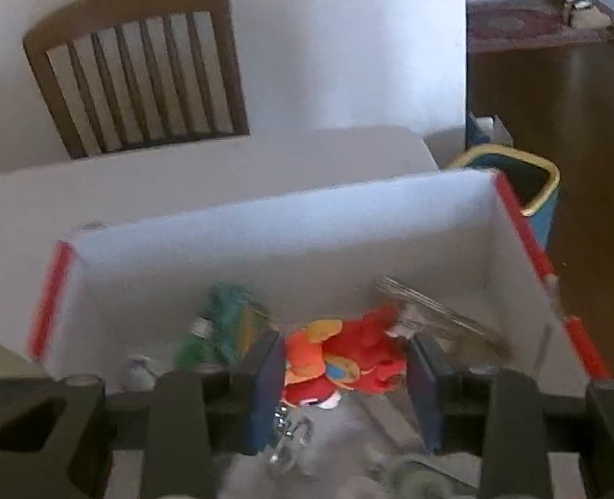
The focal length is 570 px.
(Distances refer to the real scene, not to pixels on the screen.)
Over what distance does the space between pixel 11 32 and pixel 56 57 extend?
16.6 centimetres

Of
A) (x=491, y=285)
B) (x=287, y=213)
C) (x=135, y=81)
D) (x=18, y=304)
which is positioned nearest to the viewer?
(x=287, y=213)

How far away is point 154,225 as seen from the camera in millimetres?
349

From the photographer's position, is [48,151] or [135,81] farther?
[48,151]

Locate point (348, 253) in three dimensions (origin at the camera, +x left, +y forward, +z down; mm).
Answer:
(-27, 374, 3)

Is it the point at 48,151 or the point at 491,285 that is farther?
the point at 48,151

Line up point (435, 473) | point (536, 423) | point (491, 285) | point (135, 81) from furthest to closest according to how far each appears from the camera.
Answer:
point (135, 81) → point (491, 285) → point (435, 473) → point (536, 423)

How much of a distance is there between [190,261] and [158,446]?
0.986 ft

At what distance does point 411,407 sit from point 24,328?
0.328m

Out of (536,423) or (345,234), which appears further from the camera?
(345,234)

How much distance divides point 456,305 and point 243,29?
39.53 inches

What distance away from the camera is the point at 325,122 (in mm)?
1400

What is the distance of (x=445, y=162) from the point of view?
1.506 m

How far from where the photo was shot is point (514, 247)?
1.032 feet

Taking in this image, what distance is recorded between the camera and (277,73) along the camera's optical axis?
1.298m

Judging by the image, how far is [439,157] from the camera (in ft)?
4.923

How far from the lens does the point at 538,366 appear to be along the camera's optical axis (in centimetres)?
30.5

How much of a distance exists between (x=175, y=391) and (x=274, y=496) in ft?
0.797

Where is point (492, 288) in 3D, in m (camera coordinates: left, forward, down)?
(-0.129, 0.386, 0.028)

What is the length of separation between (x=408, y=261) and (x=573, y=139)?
1.718 m

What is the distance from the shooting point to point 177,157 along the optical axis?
0.601m

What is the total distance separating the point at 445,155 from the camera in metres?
1.498

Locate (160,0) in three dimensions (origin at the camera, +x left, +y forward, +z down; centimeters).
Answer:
(30.7, 107.1, -50.2)
